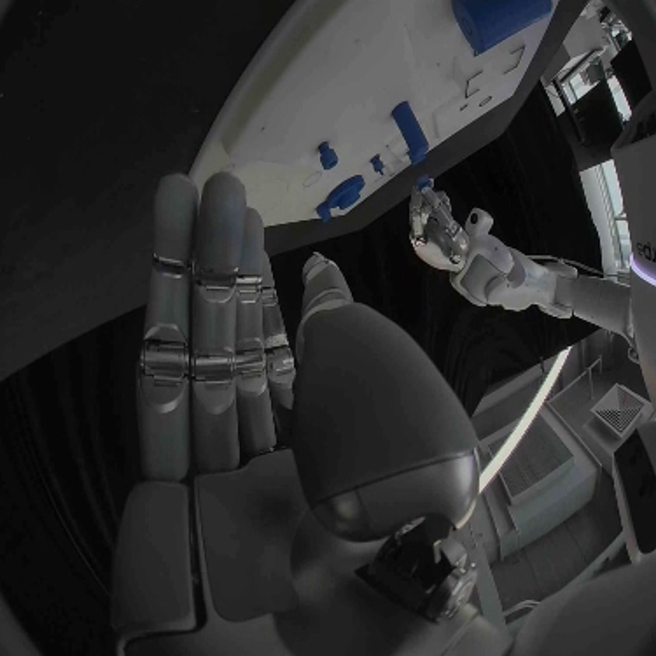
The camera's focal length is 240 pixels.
Which one's further back, the surface at (270, 209) or the surface at (457, 322)?
Answer:
The surface at (457, 322).
The surface at (457, 322) and the surface at (270, 209): distance in mm?
Answer:
Around 1437 mm.
Which lies at the greater depth: the surface at (404, 86) or the surface at (483, 175)?
Answer:
The surface at (483, 175).
Distance from camera: which is greater, the surface at (499, 146) or the surface at (341, 135)?
Answer:
The surface at (499, 146).
Straight-line distance, the surface at (404, 86) to the surface at (483, 175) in mm?
Answer:
Around 1662 mm.
